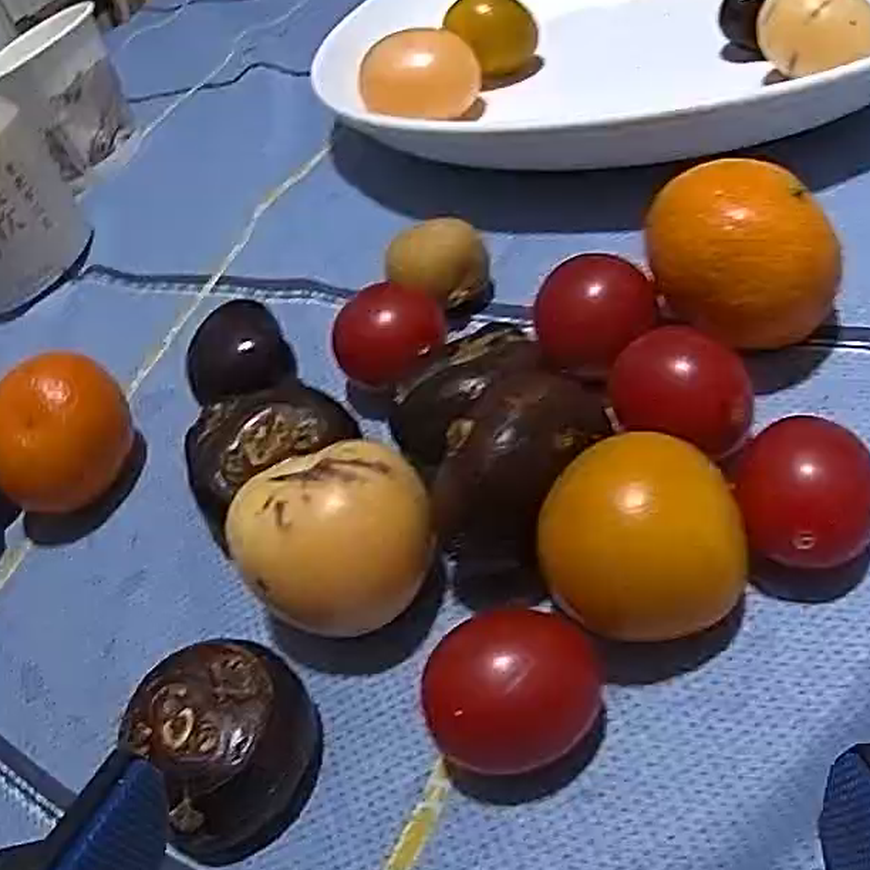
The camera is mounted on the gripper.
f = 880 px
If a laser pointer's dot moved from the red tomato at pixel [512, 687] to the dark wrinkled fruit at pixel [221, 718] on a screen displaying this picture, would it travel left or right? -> left
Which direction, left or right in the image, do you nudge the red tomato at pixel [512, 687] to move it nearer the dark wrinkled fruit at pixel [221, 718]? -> left
